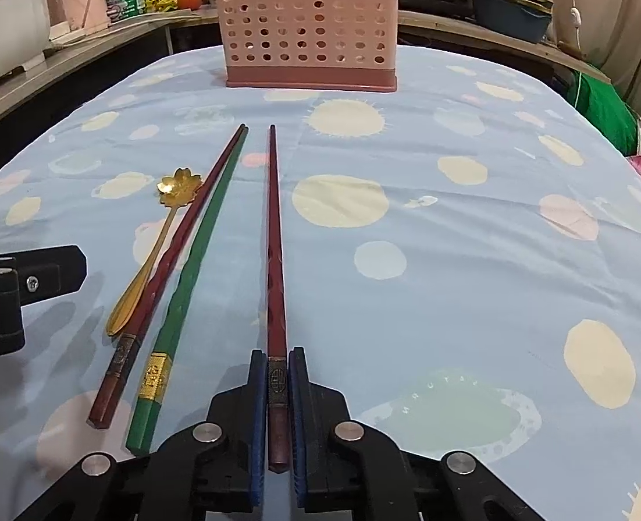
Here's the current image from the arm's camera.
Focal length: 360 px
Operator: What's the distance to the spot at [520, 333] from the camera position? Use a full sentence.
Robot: The distance between the lens and the spot at [520, 333] is 13.8 cm.
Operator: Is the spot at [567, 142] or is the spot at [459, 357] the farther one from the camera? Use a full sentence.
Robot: Of the spot at [567, 142] and the spot at [459, 357], the one with the larger depth is the spot at [567, 142].
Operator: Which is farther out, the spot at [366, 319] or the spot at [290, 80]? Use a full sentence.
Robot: Between the spot at [366, 319] and the spot at [290, 80], the greater distance from the camera belongs to the spot at [290, 80].
